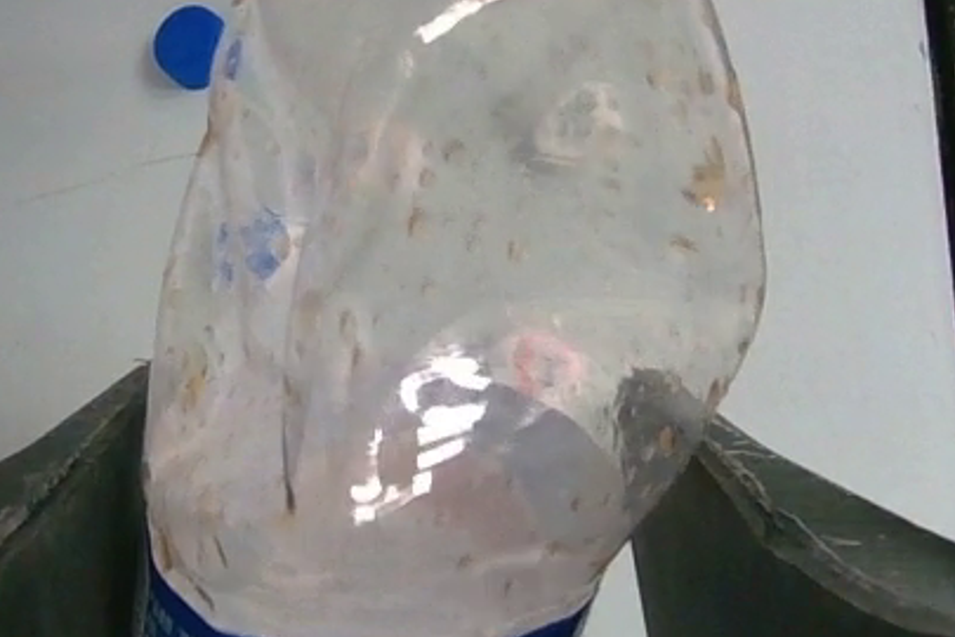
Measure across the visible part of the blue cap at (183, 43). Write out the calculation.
Physical span ~ 3.2 cm
Endpoints: (173, 84), (194, 4)
Apparent span = sqrt((194 - 173)**2 + (84 - 4)**2) = 83 px
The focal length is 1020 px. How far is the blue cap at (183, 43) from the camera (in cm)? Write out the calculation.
Depth = focal length * physical span / apparent span = 1020 * 3.2 / 83 = 39.3 cm
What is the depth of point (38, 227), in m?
0.398
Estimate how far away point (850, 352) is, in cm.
30.2
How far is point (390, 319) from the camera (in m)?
0.089
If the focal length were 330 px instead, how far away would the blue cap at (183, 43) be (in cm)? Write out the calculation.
Depth = focal length * physical span / apparent span = 330 * 3.2 / 83 = 12.7 cm
